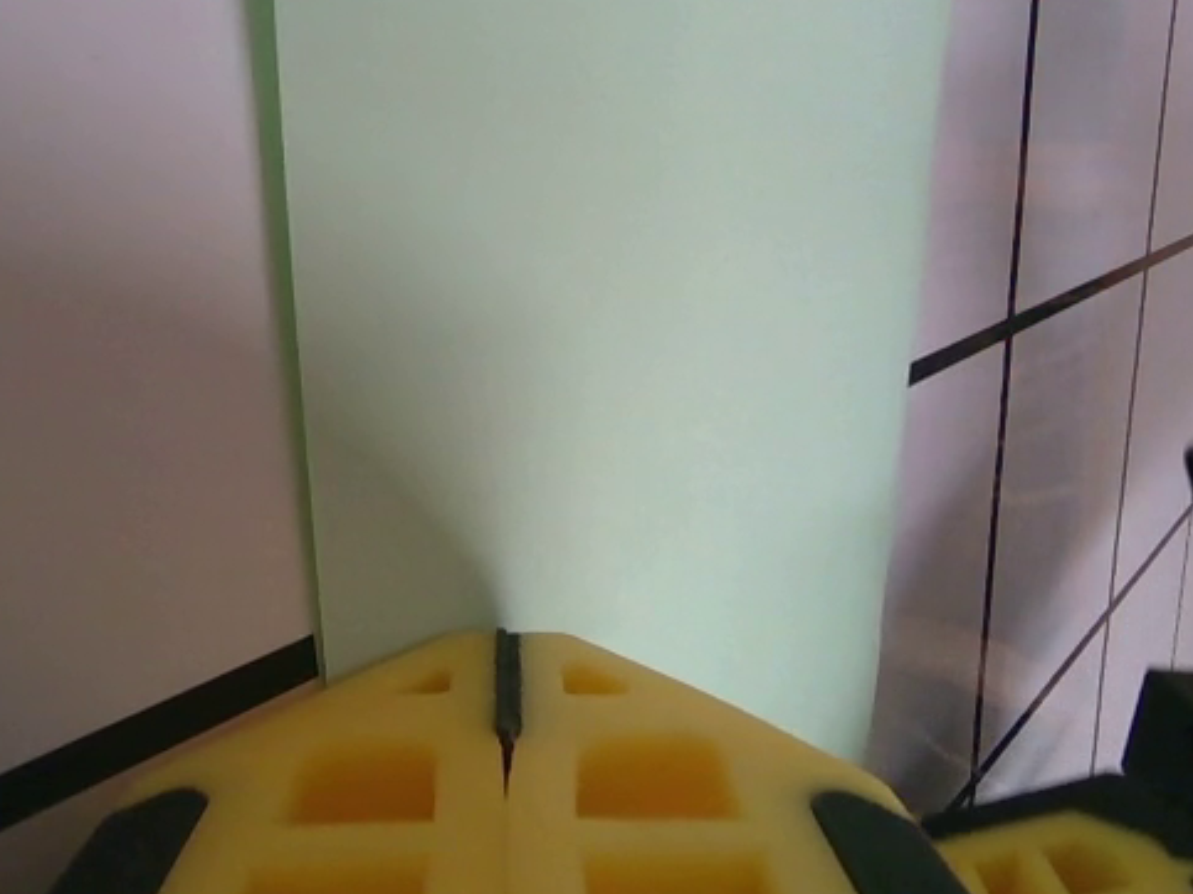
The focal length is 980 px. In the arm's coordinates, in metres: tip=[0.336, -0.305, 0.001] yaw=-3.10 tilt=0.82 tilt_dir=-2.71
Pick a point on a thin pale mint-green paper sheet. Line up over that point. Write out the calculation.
Thin pale mint-green paper sheet: pixel (608, 53)
Spot straight below the gripper: (506, 680)
Offset right in the image ≈ 0.008 m
Offset up in the image ≈ 0.059 m
Image right, in the arm's axes = (cos(yaw), sin(yaw)) = (cos(-3.10), sin(-3.10)) = (-0.999, -0.042)
Image up, in the arm's axes = (-sin(yaw), cos(yaw)) = (0.042, -0.999)
Move = offset right · image right + offset up · image up = 0.008 · (-0.999, -0.042) + 0.059 · (0.042, -0.999) = (-0.006, -0.059) m
New position = tip + move = (0.336, -0.305) + (-0.006, -0.059) = (0.330, -0.364) m
Distance to move = √((-0.006)² + (-0.059)²) = 0.059 m
Lined up before the move (within 0.02 m)? 0.059 ≥ 0.02, so no
